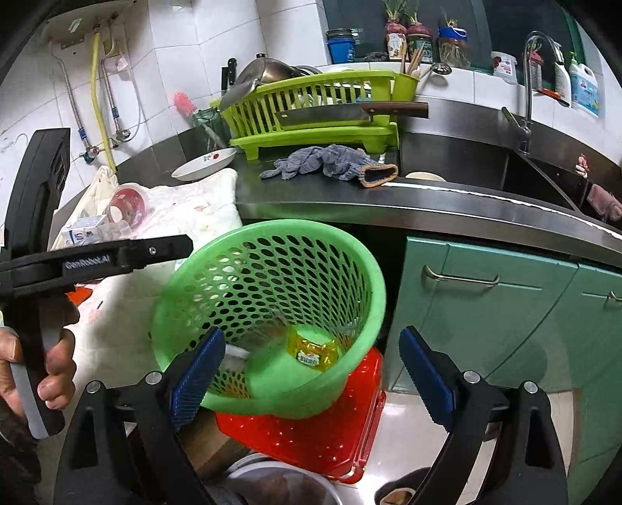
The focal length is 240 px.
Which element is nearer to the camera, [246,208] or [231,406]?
[231,406]

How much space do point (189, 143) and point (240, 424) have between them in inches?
32.25

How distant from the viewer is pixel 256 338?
43.9 centimetres

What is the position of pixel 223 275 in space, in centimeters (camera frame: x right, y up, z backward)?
(-13.6, -1.8, -35.8)

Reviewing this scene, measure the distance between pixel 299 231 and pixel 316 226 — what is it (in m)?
0.03

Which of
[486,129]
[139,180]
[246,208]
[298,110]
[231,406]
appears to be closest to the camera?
[231,406]

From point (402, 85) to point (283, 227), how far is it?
1.516 ft

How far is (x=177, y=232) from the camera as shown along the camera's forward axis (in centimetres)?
32.4

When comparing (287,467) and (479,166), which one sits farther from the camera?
(479,166)

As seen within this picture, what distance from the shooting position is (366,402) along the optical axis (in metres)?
0.36

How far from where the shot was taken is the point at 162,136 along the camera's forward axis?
0.65m

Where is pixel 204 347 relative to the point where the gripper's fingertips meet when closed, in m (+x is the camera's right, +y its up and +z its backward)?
(-0.047, 0.001, 0.038)

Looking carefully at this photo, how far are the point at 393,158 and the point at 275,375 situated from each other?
475 millimetres

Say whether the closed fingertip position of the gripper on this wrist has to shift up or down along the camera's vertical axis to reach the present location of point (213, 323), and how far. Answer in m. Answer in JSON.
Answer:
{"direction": "down", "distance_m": 0.056}

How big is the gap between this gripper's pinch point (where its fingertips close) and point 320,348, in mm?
311

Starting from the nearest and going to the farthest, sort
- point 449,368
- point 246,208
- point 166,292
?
point 449,368 < point 166,292 < point 246,208

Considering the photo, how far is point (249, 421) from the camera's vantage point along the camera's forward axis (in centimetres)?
35.6

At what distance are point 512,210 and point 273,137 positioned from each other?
0.48 m

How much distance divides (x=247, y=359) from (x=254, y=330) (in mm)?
59

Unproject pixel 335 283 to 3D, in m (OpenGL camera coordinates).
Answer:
(0.037, -0.029, -0.356)

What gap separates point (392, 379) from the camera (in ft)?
2.03

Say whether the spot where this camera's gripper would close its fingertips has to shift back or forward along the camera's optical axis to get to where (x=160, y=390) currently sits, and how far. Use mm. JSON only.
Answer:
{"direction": "back", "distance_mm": 67}

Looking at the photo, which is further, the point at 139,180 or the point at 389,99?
the point at 139,180

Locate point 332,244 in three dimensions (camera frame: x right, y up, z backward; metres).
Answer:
(0.030, 0.026, -0.317)

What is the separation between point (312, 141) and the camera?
468 mm

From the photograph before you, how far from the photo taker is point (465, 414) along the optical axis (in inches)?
1.99

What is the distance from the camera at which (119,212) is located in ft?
1.13
